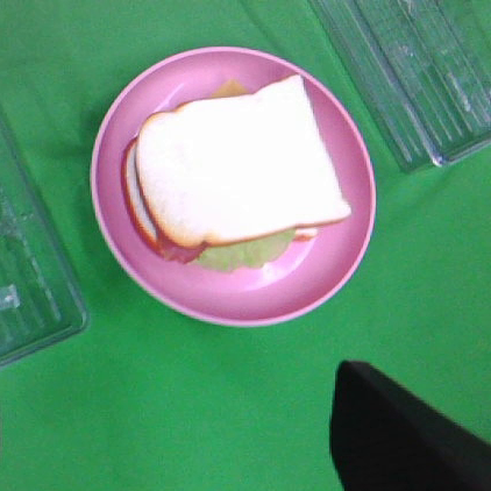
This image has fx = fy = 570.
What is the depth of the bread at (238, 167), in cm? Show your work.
Physical size ≈ 13.0 cm
Edge pixels: (140, 192), (323, 146)
Size in the image = √((323 - 140)² + (192 - 146)²) = 189 px
Depth = focal length · physical size / size in the image = 570 · 13.0 / 189 = 39.2 cm
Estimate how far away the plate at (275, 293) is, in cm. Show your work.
Physical size ≈ 20.8 cm
Edge pixels: (92, 186), (374, 186)
Size in the image = 374 - 92 = 282 px
Depth = focal length · physical size / size in the image = 570 · 20.8 / 282 = 42.0 cm
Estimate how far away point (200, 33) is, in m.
0.456
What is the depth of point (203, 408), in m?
0.410
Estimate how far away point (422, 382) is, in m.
0.445
